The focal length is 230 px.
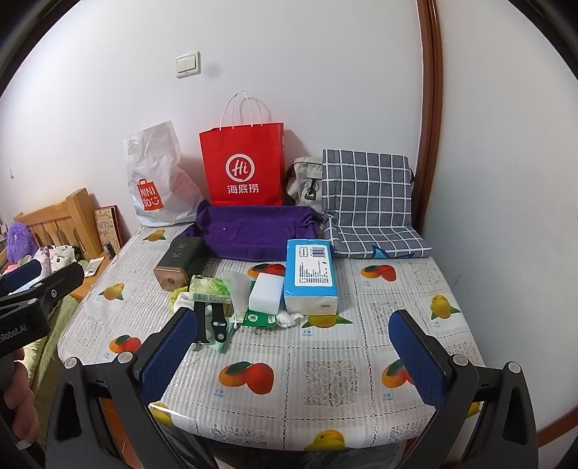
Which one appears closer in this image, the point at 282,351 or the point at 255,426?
the point at 255,426

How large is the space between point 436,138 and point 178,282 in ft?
2.809

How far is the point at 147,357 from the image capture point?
0.062 meters

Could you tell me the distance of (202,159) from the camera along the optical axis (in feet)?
2.394

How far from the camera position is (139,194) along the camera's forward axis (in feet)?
1.937

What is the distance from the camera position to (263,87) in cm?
60.4

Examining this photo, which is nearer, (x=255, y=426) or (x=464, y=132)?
(x=255, y=426)

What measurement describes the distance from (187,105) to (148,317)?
0.662m

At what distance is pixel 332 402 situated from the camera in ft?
0.810

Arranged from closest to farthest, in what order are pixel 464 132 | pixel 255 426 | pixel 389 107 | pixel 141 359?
pixel 141 359, pixel 255 426, pixel 464 132, pixel 389 107

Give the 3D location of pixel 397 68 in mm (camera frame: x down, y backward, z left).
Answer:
(-557, -533, -351)

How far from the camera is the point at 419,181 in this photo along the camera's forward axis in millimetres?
701

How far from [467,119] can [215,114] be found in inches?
30.56

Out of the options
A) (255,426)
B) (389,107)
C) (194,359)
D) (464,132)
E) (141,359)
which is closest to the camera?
(141,359)

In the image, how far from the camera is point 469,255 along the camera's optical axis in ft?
1.583

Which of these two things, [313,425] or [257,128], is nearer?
[313,425]

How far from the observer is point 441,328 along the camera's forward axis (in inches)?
12.91

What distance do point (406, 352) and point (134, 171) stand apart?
28.57 inches

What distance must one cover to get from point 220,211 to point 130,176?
0.328 metres

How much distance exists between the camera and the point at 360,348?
0.320m

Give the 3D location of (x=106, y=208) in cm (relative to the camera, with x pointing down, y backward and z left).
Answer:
(-13.1, -79.7, 84.5)

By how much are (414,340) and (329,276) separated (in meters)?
0.317

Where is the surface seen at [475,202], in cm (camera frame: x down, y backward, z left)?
(-9.5, -45.4, -50.0)
